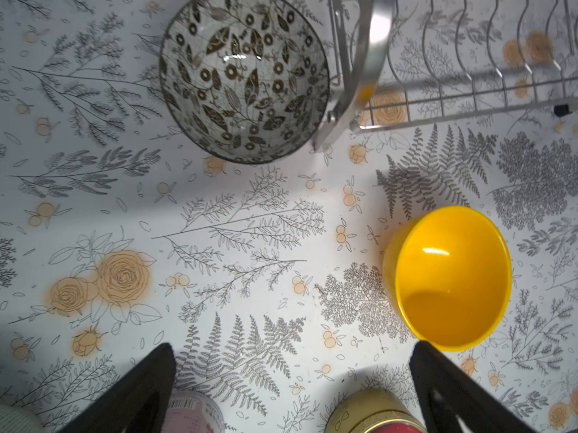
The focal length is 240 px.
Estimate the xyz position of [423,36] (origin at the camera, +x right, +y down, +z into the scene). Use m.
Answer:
(0.145, -0.182, 0.261)

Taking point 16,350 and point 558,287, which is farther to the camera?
point 558,287

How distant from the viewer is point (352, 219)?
0.25 meters

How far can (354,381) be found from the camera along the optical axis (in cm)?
24.7

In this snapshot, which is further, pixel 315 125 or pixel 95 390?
pixel 95 390

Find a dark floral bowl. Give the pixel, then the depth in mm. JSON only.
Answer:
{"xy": [244, 78], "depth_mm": 216}

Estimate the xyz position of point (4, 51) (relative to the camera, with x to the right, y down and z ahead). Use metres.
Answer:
(-0.225, -0.122, 0.193)

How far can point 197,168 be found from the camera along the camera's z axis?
22.0 centimetres

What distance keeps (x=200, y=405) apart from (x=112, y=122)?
0.780 feet

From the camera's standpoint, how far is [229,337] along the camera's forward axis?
0.737 ft

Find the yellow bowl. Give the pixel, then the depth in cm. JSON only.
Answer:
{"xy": [450, 277], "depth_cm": 24.9}

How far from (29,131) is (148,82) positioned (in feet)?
0.32

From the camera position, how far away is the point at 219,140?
200 millimetres

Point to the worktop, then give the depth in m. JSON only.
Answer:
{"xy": [240, 232], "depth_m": 0.227}

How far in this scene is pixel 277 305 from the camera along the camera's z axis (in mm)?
233

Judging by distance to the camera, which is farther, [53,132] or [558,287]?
[558,287]

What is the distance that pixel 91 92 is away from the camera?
20.4cm

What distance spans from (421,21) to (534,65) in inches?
6.16

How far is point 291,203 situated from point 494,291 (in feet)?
0.66

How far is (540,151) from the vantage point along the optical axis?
29.0 centimetres

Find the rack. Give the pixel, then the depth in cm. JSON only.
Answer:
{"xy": [372, 56], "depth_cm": 11.9}
